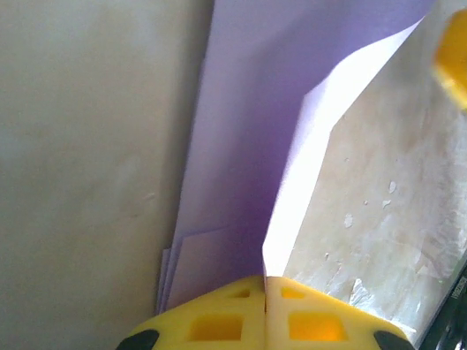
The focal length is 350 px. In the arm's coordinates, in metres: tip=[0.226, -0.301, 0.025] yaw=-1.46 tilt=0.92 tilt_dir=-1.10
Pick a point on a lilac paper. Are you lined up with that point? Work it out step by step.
Lilac paper: at (259, 76)
Spot straight below the gripper: (234, 280)
Gap right in the image ≈ 0.006 m
Gap up in the image ≈ 0.058 m
Image right, in the arm's axes = (cos(yaw), sin(yaw)) = (cos(-1.46), sin(-1.46)) = (0.111, -0.994)
Image up, in the arm's axes = (-sin(yaw), cos(yaw)) = (0.994, 0.111)
Move = gap right × image right + gap up × image up = 0.006 × (0.111, -0.994) + 0.058 × (0.994, 0.111) = (0.058, 0.000) m
New position = tip + move = (0.226, -0.301) + (0.058, 0.000) = (0.284, -0.301) m
Distance to move = √(0.058² + 0.000²) = 0.058 m
Lined up (within 0.02 m)? 0.058 ≥ 0.02, so no
